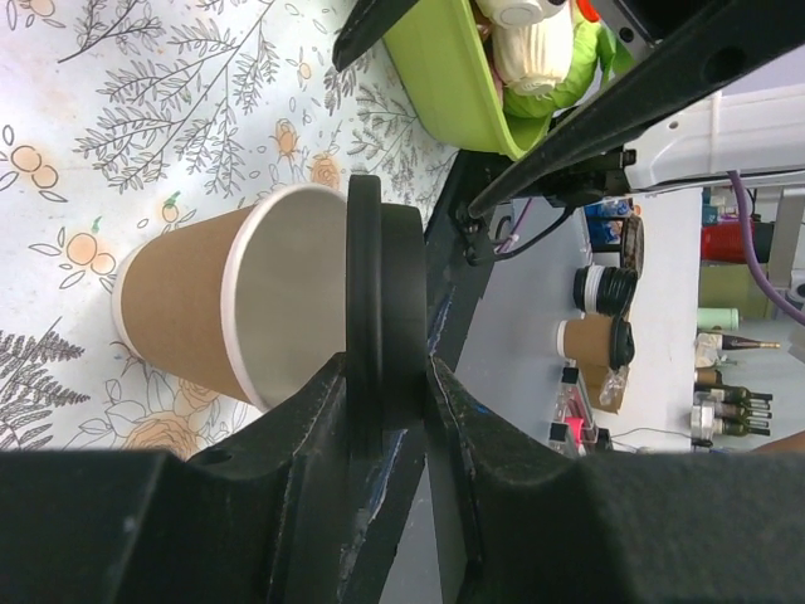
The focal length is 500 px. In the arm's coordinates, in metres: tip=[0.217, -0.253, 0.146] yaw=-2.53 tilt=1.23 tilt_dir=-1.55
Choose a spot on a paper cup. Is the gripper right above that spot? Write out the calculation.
Paper cup: pixel (228, 302)
Where the gripper would land: (145, 349)
Gap right in the image ≈ -0.029 m (as if seen from straight overhead; perspective puts the point's pixel right of the landing spot)
Gap up in the image ≈ 0.018 m
Image right, in the arm's axes = (cos(yaw), sin(yaw)) = (cos(-2.53), sin(-2.53)) = (-0.819, -0.574)
Image up, in the arm's axes = (-sin(yaw), cos(yaw)) = (0.574, -0.819)
Move = gap right × image right + gap up × image up = -0.029 × (-0.819, -0.574) + 0.018 × (0.574, -0.819) = (0.034, 0.002) m
Goal = tip + move = (0.217, -0.253) + (0.034, 0.002) = (0.251, -0.251) m
Length of the move = √(0.034² + 0.002²) = 0.034 m
Lined up (within 0.02 m)? 0.034 ≥ 0.02, so no
